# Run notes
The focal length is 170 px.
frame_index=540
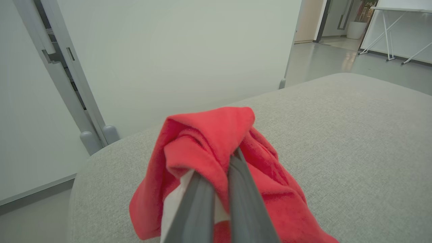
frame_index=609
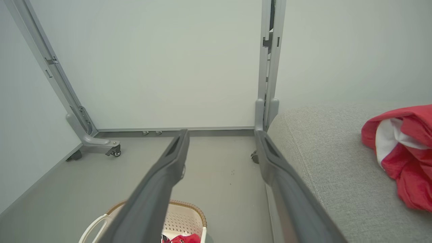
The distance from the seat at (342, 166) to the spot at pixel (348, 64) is fifty-nine centimetres.
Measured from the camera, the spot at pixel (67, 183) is seventy-six centimetres away.
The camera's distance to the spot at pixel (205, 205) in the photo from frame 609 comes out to sixty-one centimetres.
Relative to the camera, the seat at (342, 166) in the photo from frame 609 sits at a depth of twenty-eight centimetres.
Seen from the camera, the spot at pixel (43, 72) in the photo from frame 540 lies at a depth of forty-three centimetres.
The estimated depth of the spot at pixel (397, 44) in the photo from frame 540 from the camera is two hundred eighteen centimetres.
